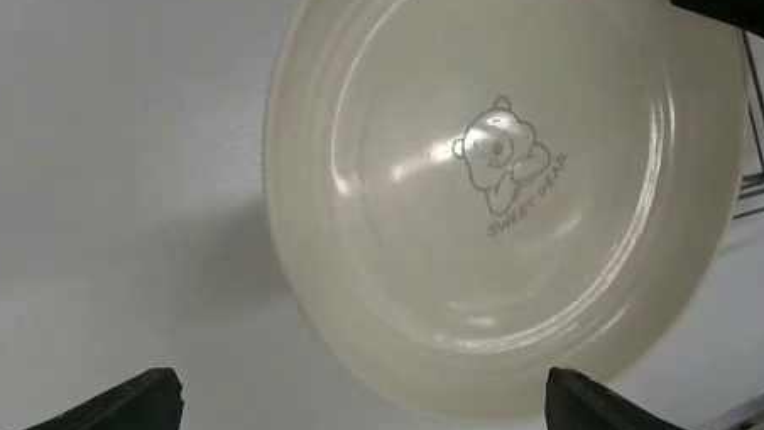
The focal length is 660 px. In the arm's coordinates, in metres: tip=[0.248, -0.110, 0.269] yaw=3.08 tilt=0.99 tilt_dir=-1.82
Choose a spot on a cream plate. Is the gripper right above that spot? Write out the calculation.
Cream plate: at (504, 141)
Going straight down, the gripper lands at: (259, 369)
Error right in the picture ≈ 0.072 m
Error up in the picture ≈ 0.085 m
Picture right, in the arm's axes = (cos(yaw), sin(yaw)) = (cos(3.08), sin(3.08)) = (-0.998, 0.062)
Picture up, in the arm's axes = (-sin(yaw), cos(yaw)) = (-0.062, -0.998)
Move = error right × picture right + error up × picture up = 0.072 × (-0.998, 0.062) + 0.085 × (-0.062, -0.998) = (-0.077, -0.080) m
Goal = tip + move = (0.248, -0.110) + (-0.077, -0.080) = (0.171, -0.190) m
Length of the move = √((-0.077)² + (-0.080)²) = 0.111 m
Lined up (within 0.02 m)? 0.111 ≥ 0.02, so no
